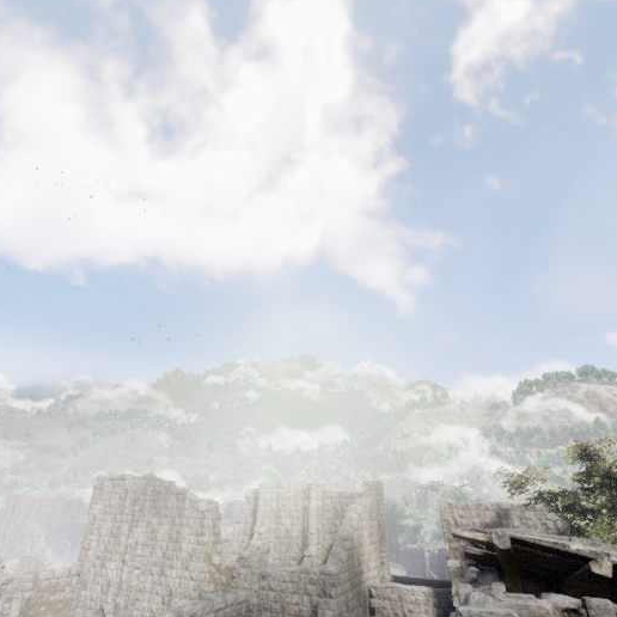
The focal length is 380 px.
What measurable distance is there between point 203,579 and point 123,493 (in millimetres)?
9624

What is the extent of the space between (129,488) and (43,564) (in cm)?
2273

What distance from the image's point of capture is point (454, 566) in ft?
74.5

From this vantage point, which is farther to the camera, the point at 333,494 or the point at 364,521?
the point at 333,494

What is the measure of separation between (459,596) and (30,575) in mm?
28990

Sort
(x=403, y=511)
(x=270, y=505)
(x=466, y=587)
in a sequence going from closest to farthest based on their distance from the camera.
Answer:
(x=466, y=587) → (x=270, y=505) → (x=403, y=511)

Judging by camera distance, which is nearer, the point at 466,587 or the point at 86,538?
the point at 466,587

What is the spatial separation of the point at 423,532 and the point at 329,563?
4847 centimetres

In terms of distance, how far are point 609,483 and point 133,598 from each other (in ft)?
91.6

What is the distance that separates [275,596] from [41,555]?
82685mm

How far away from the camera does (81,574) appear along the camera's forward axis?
26.8m

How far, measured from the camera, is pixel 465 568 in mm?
22532

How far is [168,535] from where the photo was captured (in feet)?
84.9

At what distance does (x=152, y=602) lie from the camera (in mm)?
24337

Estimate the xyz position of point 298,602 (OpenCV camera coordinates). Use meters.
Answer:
(-0.71, 16.16, 21.11)

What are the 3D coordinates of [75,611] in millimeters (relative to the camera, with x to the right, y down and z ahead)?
(-16338, 21457, 25945)

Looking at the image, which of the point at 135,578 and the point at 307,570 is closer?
the point at 307,570

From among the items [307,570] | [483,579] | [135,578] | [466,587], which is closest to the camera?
[466,587]

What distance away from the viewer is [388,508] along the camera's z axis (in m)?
67.2

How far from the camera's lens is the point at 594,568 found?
24.8ft

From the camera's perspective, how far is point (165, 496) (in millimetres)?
27183

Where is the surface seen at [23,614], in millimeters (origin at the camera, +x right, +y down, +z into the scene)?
(-17795, 19254, 22845)

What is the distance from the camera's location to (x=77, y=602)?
2616 cm
